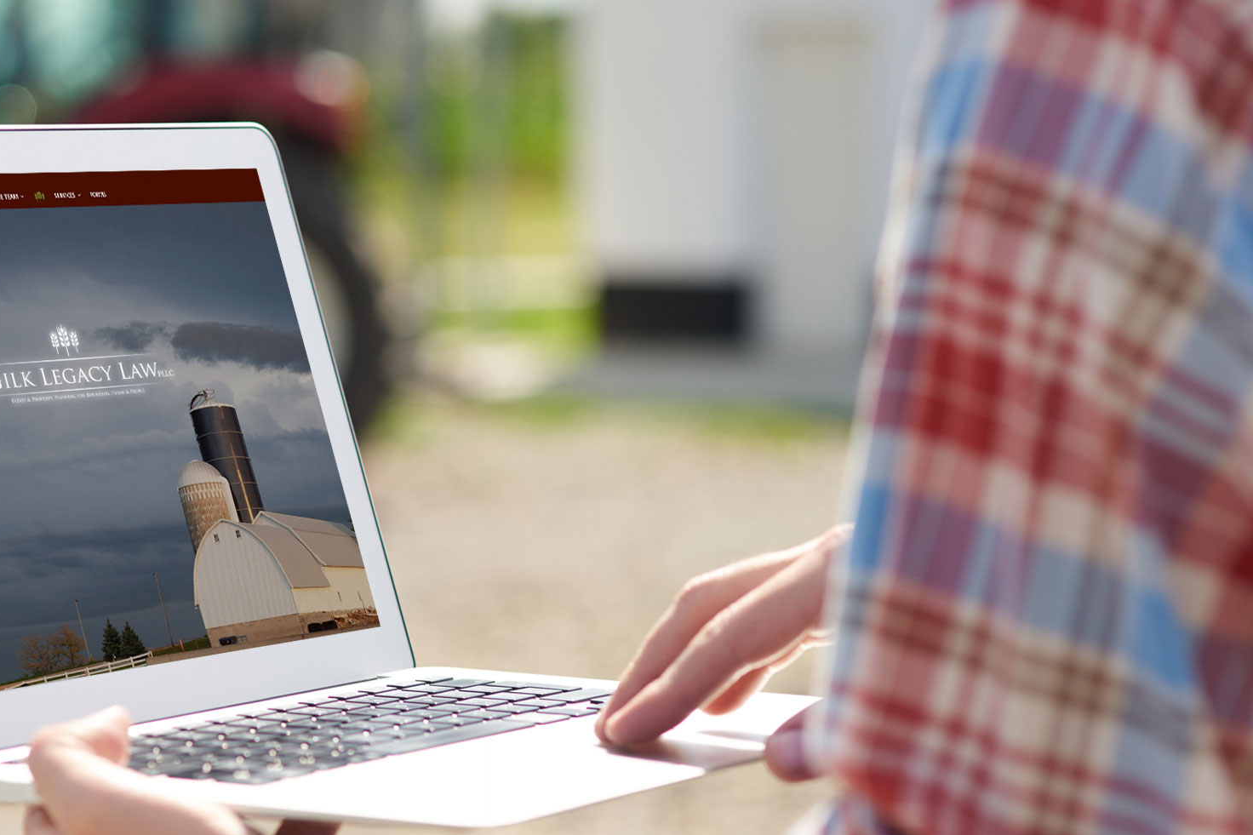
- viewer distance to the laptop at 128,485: 89.4 cm
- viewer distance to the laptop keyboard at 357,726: 85.7 cm
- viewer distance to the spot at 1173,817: 57.7 cm
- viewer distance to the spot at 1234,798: 58.0 cm
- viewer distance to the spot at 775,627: 77.1 cm
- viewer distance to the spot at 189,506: 90.5 cm
